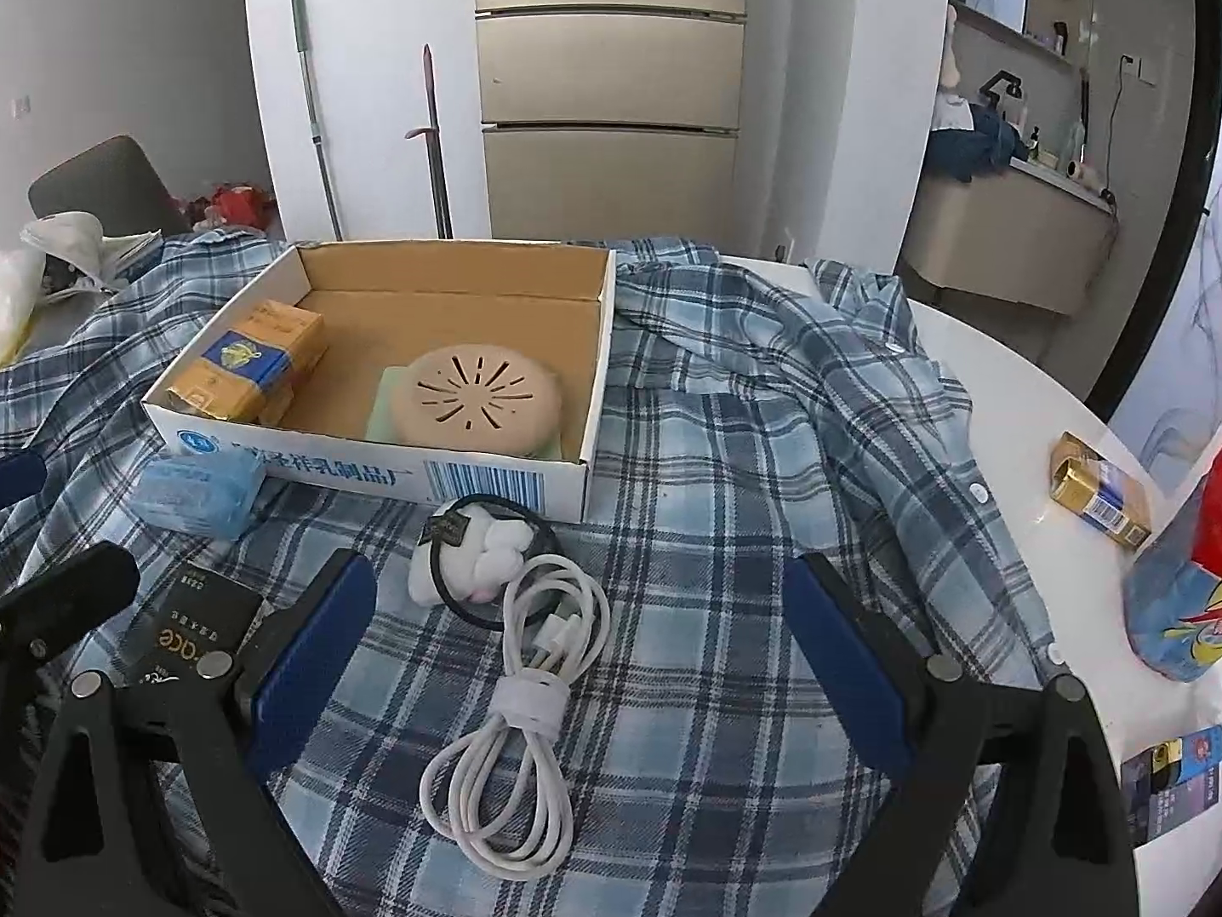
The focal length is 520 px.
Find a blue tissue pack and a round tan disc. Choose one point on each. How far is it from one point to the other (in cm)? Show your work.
Blue tissue pack: pixel (194, 491), depth: about 18.6 cm
Round tan disc: pixel (475, 398), depth: about 24.1 cm
Gap in the image plane: about 12.9 cm
Depth gap = 24.1 - 18.6 = 5.5 cm
Total distance = sqrt(gap in the image plane^2 + depth gap^2) = sqrt(12.9^2 + 5.5^2) = 14.0 cm
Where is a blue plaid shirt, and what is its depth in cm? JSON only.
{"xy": [756, 436], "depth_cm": 25.7}
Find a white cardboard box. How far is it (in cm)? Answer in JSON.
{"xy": [491, 477], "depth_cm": 20.1}
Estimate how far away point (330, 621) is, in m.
0.087
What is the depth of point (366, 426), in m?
0.257
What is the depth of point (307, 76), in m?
1.263
